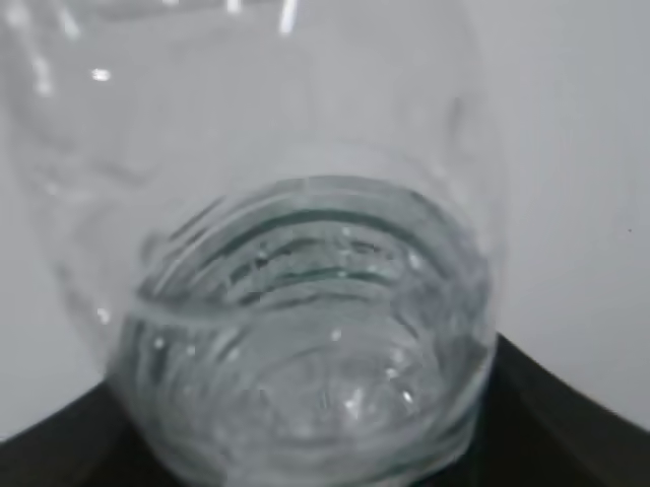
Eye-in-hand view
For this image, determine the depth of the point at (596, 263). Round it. 17 centimetres
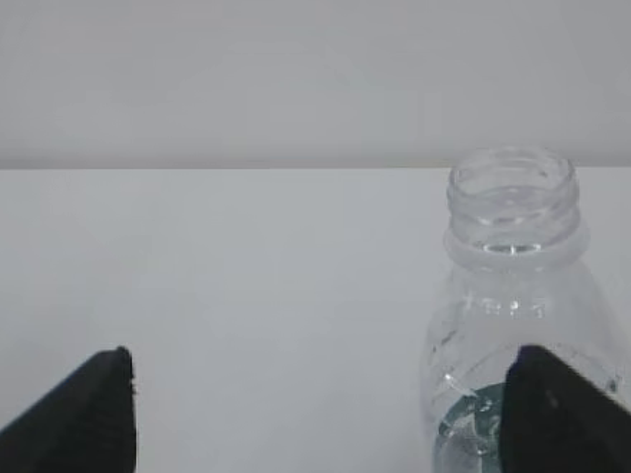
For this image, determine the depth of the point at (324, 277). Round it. 43 centimetres
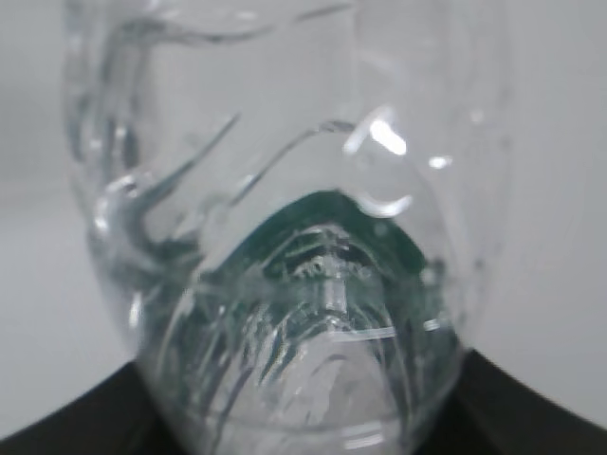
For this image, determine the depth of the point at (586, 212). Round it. 33 centimetres
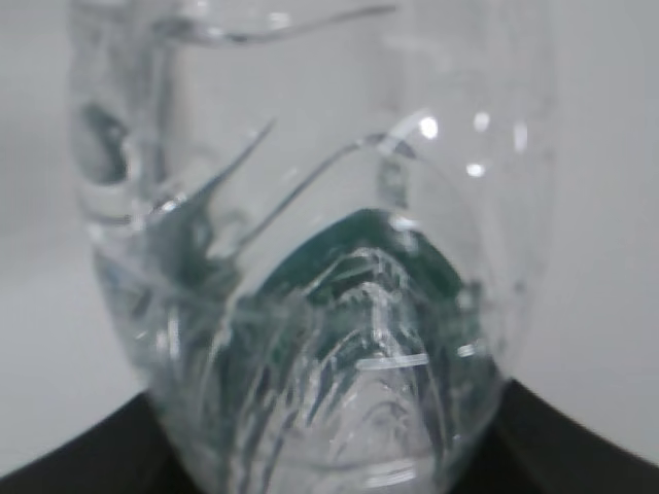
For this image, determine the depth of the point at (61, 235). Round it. 29 centimetres
